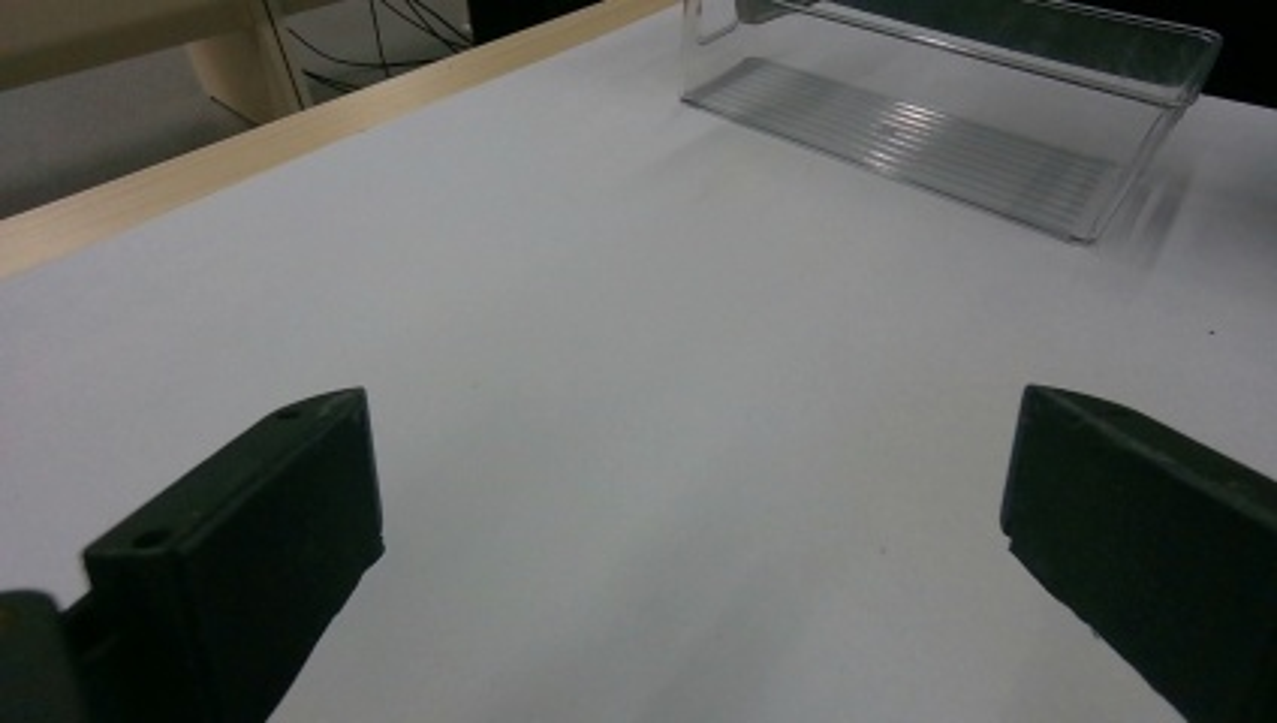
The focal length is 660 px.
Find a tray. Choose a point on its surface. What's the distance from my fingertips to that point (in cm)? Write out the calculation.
Where the fingertips would meet: at (694, 406), depth ≈ 11.4 cm
Tray: at (968, 91), depth ≈ 33.3 cm
Ahead = object depth − fingertip depth = 33.3 − 11.4 = 21.9 cm
Right of the fingertips ≈ 15.9 cm
Down from the fingertips ≈ -14.7 cm
Straight-line distance = √(ahead² + right² + down²) = √(21.9² + 15.9² + (-14.7)²) = 30.8 cm
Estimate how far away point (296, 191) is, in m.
0.344
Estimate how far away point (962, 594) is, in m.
0.198
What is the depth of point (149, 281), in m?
0.288
